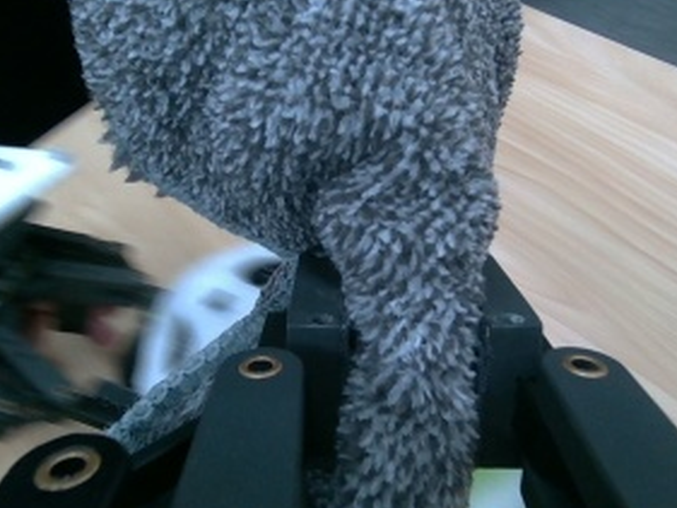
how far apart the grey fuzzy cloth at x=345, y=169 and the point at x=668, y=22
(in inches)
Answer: Best guess: 58.9 inches.
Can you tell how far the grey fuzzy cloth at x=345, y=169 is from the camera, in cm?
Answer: I'd say 8.2 centimeters.
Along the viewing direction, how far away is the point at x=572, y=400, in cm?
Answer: It's 6.4 centimeters away.
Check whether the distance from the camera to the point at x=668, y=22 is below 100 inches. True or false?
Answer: true
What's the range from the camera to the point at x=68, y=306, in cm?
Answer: That's 26.6 centimeters.
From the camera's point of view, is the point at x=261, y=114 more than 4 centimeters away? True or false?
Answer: true
